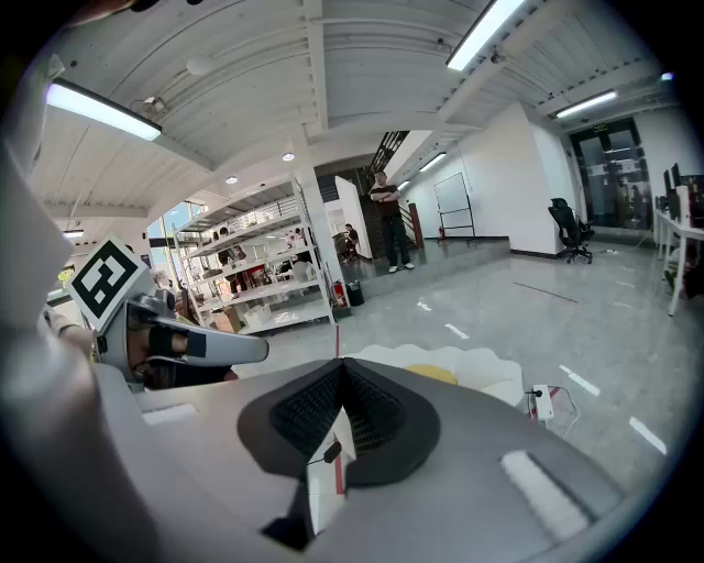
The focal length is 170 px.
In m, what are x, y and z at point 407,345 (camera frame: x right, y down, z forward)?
(0.374, 0.437, 0.987)

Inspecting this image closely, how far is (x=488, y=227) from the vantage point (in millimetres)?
2955

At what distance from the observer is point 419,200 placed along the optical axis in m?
5.223

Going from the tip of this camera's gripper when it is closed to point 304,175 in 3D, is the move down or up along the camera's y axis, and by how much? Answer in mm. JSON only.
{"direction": "up", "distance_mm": 1506}

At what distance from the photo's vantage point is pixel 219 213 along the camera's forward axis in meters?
1.830

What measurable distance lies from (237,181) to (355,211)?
505.0 cm

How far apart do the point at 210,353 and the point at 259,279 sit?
14.974 feet

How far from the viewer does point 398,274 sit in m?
2.564

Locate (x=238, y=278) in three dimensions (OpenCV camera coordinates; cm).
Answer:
(-255.4, 2.6, 341.8)

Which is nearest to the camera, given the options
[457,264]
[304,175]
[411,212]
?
[304,175]

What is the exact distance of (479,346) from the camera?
100.7cm

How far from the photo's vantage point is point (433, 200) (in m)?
4.525

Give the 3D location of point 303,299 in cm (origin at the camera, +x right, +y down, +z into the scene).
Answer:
(-72.1, 34.5, 253.5)

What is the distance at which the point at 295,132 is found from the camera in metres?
1.935

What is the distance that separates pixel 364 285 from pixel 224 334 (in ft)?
8.116

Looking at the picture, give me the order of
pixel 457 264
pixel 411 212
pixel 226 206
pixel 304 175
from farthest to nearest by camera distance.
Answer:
1. pixel 411 212
2. pixel 457 264
3. pixel 304 175
4. pixel 226 206

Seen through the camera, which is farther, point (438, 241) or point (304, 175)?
point (438, 241)

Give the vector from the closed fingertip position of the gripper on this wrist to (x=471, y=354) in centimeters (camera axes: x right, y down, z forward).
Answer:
(63.2, 34.1, 58.6)

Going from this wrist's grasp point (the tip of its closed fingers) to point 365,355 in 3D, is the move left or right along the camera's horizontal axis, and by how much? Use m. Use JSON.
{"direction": "right", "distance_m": 0.102}

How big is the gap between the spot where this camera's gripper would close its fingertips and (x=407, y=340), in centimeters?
146.5

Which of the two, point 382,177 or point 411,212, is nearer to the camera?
point 382,177

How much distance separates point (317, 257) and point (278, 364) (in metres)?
1.494

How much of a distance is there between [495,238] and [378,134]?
465.7 cm

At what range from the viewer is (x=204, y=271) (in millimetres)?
1865

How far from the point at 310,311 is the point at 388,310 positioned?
3.348 feet

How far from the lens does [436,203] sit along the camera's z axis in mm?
4488

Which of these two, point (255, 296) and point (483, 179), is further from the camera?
point (483, 179)
